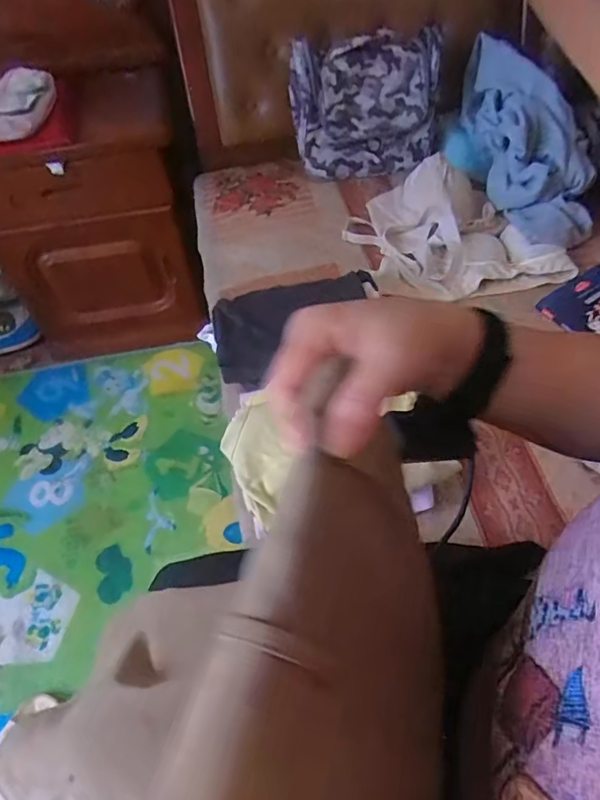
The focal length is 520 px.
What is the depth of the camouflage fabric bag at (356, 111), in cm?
91.8
